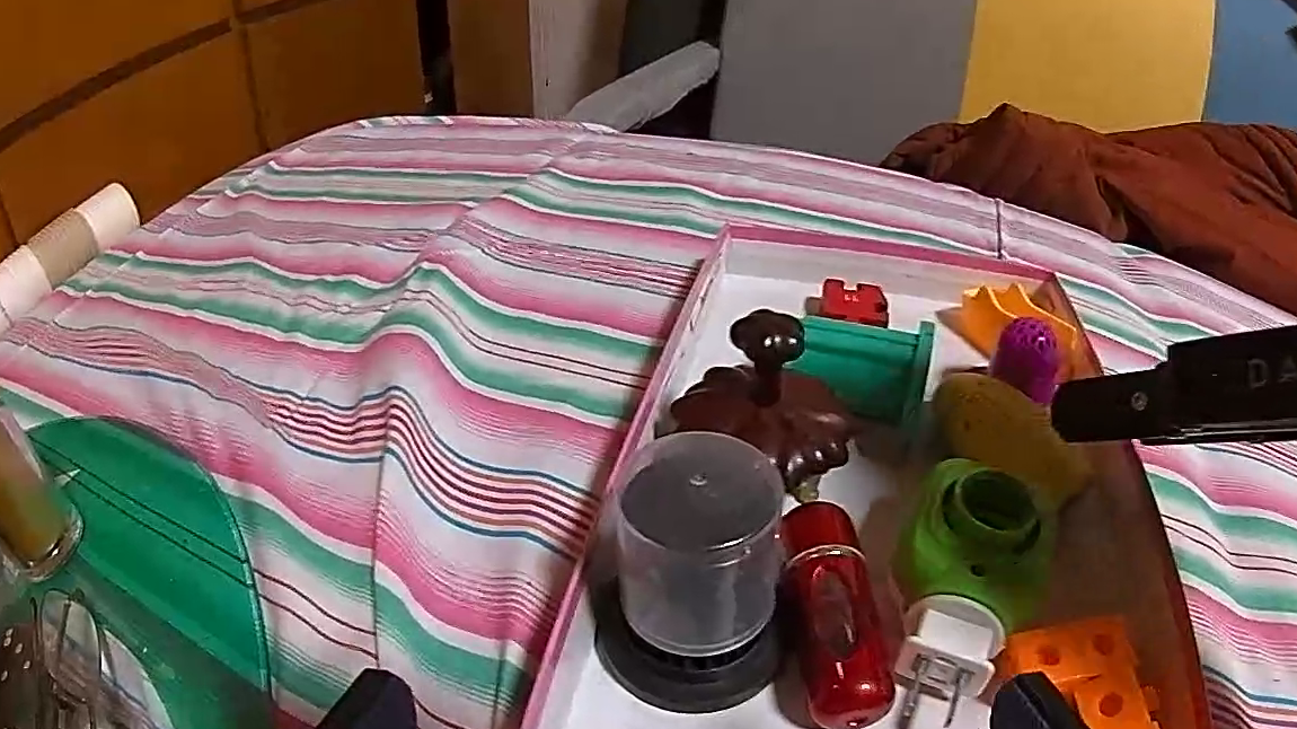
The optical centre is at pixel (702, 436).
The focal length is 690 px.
### Suppose the camera sits at the origin with axes x right, y up, z backward. Where, in cm, is the glossy red cylinder?
(3.6, -4.2, -18.6)

